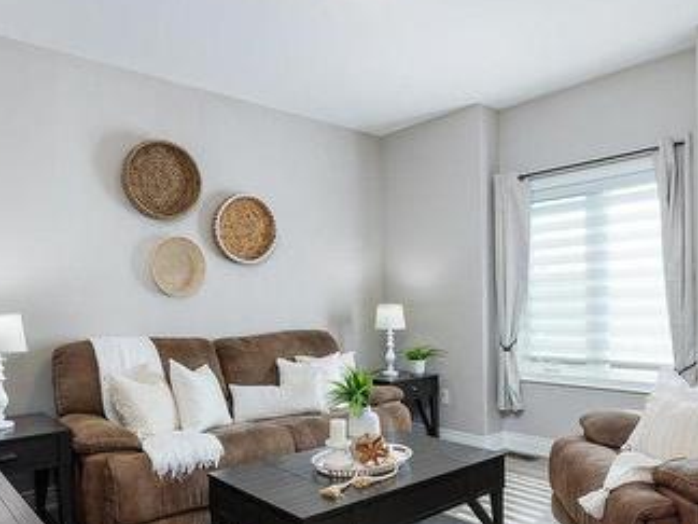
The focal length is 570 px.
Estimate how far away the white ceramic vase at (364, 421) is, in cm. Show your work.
Opposite edges: (365, 407), (365, 436)
Real size ≈ 13.2 cm
Size in pixels = 436 - 407 = 29 px
Distance = focal length · real size / size in pixels = 570 · 13.2 / 29 = 259.4 cm
